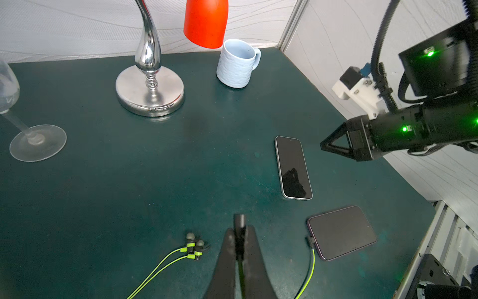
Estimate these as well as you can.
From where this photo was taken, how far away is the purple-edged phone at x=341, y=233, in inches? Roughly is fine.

It's roughly 13 inches from the lens.

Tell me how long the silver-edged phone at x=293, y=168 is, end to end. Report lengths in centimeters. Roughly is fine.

15 centimeters.

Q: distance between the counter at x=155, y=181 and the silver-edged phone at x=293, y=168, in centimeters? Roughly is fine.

They're about 29 centimeters apart.

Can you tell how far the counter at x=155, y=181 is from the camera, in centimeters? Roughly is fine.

About 30 centimeters.

